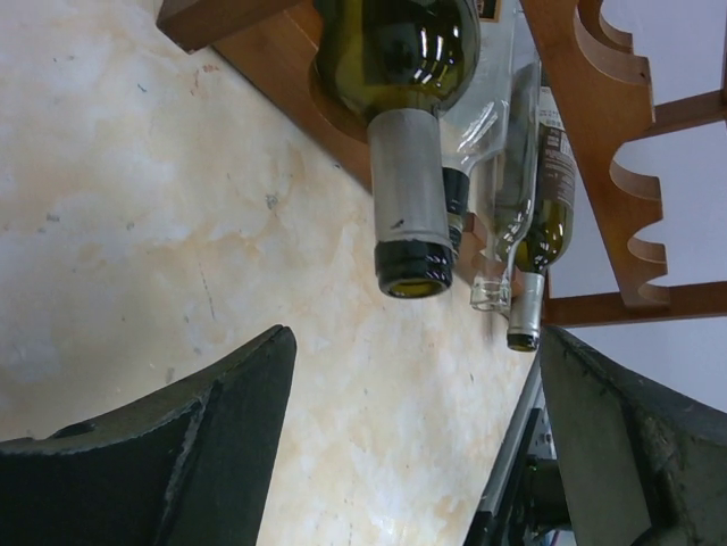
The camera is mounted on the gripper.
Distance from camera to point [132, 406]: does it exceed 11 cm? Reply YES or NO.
NO
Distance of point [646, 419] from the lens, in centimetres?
I'd estimate 7.6 cm.
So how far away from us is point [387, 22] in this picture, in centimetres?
Looks like 17.9 cm.
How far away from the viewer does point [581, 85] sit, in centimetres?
Close to 18.7 cm.
